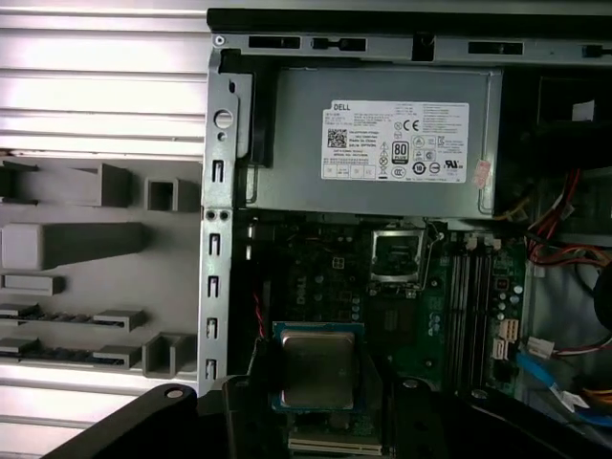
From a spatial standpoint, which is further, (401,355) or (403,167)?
(401,355)

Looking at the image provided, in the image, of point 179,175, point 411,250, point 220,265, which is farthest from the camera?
point 179,175

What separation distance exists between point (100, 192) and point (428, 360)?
33.2 cm

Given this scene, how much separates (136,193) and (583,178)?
1.287 feet

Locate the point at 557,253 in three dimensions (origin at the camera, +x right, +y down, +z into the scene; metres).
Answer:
(0.220, 0.015, 0.325)

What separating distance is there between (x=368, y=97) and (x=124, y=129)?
27.4cm

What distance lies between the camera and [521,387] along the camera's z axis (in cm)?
35.2

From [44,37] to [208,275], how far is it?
351 millimetres

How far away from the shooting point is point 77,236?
0.885 ft

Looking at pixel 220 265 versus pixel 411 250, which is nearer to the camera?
pixel 220 265

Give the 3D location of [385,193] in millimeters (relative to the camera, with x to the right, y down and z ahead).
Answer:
(44, -23, 205)

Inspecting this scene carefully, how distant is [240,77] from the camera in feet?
0.635

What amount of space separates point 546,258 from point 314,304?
8.21 inches

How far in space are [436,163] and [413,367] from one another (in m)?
0.221

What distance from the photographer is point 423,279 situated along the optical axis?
34.5cm

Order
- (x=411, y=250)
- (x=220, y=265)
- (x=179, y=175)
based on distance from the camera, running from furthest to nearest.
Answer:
(x=179, y=175) → (x=411, y=250) → (x=220, y=265)

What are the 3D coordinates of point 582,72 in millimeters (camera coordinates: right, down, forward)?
(145, -86, 195)

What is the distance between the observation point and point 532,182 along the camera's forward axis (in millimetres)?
294

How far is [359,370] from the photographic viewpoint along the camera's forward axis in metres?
0.154

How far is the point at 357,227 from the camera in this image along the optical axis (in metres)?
0.348

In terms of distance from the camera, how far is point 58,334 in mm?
380

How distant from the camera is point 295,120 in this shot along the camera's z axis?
8.10 inches
